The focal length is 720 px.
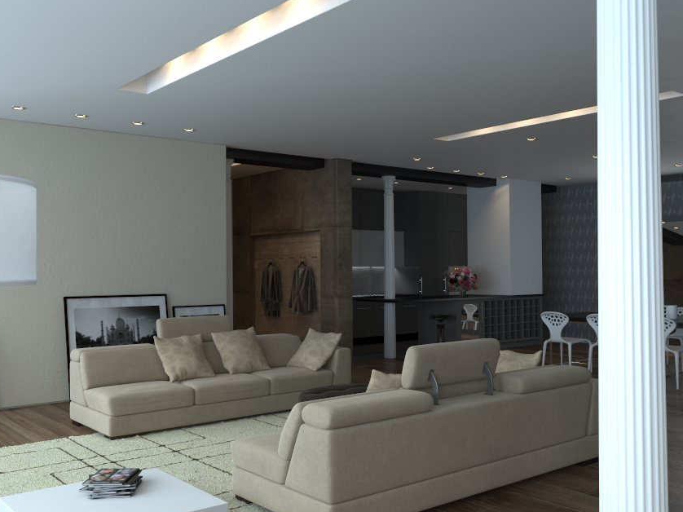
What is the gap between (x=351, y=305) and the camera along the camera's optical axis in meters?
10.4

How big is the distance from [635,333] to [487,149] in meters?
7.95

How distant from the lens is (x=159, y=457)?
5393mm

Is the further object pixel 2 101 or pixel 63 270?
pixel 63 270

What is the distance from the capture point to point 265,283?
11810 millimetres

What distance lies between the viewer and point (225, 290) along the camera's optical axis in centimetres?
914

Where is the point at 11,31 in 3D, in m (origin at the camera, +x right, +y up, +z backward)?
(-2.18, 1.48, -4.83)

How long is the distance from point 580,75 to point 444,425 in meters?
3.35

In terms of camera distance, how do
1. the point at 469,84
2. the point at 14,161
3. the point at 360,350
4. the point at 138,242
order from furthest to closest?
the point at 360,350
the point at 138,242
the point at 14,161
the point at 469,84

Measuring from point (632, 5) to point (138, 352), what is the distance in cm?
574

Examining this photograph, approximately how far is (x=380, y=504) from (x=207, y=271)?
559 centimetres

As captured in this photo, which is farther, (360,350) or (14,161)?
(360,350)

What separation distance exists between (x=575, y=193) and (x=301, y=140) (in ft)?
22.7

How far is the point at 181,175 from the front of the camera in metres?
8.79

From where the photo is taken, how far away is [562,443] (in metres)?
4.89

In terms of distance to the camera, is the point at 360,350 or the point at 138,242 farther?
the point at 360,350

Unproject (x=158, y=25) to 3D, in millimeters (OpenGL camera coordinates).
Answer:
(-1187, 1494, -4723)

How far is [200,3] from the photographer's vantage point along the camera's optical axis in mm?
4334

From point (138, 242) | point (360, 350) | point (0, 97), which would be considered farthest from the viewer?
point (360, 350)

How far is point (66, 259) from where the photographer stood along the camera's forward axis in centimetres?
793

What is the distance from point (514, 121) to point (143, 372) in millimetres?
4600

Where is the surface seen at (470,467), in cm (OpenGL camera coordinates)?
(78, -127, -432)

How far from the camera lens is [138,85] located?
6.49 metres
